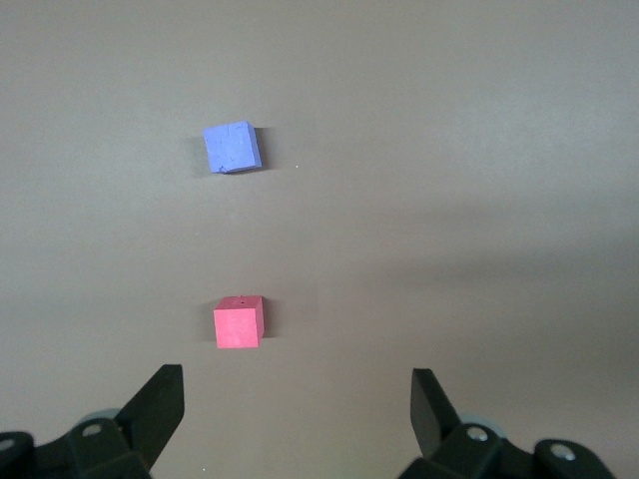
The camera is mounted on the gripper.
Toward the pinkish-red cube @ (238, 314), the purple cube @ (232, 144) must move in the image in this vertical direction: down.
As viewed by the camera, the gripper fingers sit, relative to the pinkish-red cube @ (238, 314), on the right.
The sideways direction that takes the gripper away from the purple cube @ (232, 144) is right.
